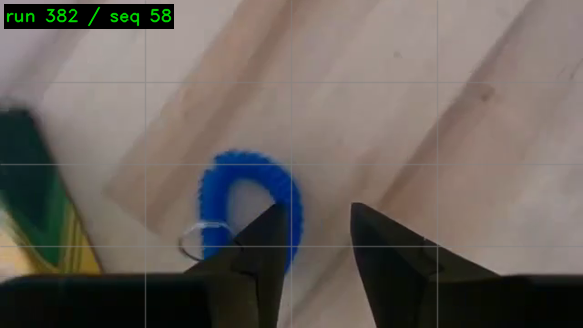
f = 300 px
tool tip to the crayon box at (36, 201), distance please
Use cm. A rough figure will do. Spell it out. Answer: eleven centimetres
